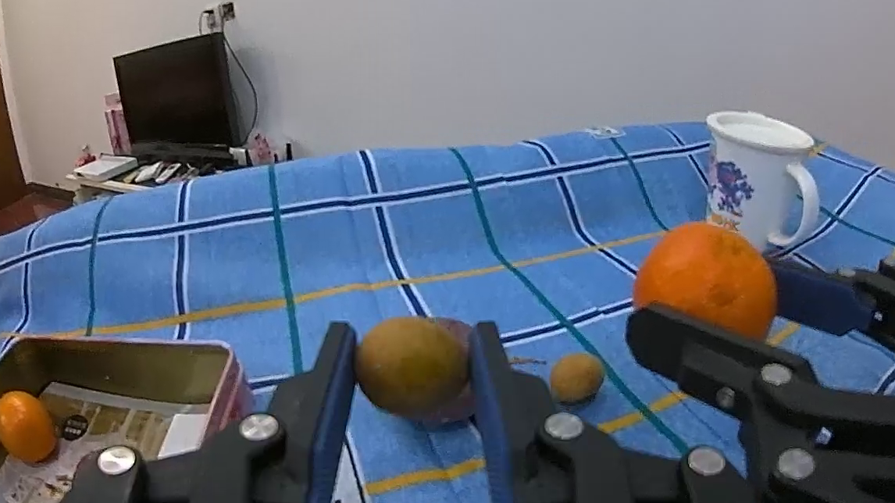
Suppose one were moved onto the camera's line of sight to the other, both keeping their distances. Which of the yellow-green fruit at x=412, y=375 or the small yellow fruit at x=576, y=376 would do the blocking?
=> the yellow-green fruit
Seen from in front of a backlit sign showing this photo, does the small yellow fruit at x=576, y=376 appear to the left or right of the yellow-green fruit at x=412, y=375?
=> right
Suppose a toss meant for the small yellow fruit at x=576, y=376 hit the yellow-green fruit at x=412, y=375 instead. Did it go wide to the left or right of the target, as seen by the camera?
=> left
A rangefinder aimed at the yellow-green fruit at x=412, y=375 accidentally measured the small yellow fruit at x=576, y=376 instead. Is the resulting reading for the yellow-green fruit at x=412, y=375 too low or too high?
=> too high
